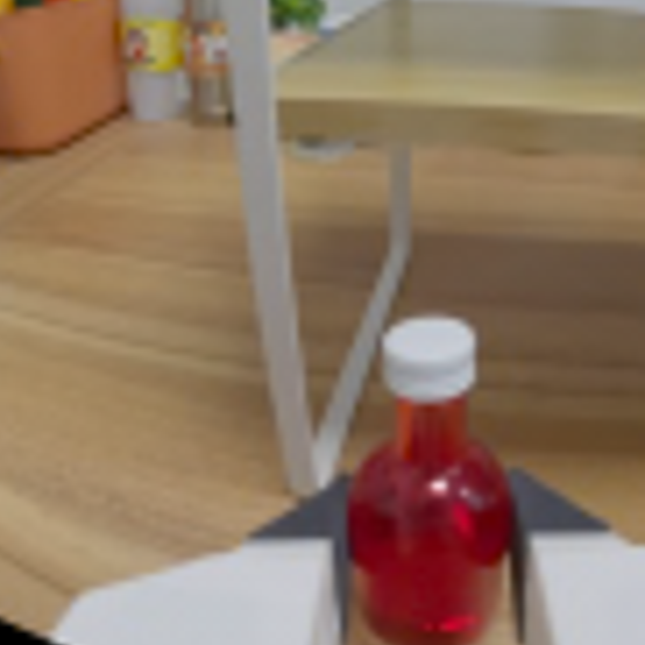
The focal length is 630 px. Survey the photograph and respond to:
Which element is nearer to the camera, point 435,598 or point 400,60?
point 435,598

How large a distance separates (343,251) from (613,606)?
1.088 ft

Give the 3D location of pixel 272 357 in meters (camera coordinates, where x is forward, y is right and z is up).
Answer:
(0.194, -0.016, -0.012)

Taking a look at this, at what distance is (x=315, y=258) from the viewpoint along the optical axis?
0.39 meters

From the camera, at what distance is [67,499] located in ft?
0.79

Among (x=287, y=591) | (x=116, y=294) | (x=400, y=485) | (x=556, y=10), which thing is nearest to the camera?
(x=287, y=591)

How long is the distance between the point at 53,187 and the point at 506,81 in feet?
1.54

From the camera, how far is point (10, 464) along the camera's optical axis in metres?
0.25

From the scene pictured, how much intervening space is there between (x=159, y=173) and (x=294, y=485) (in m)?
0.37

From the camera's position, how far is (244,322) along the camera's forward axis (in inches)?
13.38

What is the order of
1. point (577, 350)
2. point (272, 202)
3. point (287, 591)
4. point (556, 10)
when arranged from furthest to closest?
point (577, 350)
point (556, 10)
point (272, 202)
point (287, 591)

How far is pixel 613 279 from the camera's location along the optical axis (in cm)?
34.2

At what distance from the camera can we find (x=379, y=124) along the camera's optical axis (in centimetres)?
14.1

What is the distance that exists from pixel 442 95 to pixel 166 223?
339 mm

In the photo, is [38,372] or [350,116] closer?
[350,116]

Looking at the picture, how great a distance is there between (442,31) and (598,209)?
26.3 cm

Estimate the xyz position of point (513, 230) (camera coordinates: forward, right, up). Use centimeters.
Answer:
(40.4, 13.0, 6.0)

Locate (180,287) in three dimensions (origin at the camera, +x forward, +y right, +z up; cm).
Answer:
(37.2, -8.6, 1.9)

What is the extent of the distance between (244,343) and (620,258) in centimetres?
23.7

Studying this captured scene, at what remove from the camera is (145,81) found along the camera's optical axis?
616mm

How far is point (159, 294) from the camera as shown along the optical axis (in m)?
0.37

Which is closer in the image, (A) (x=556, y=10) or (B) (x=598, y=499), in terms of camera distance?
(B) (x=598, y=499)

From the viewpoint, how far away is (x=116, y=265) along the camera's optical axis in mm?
397
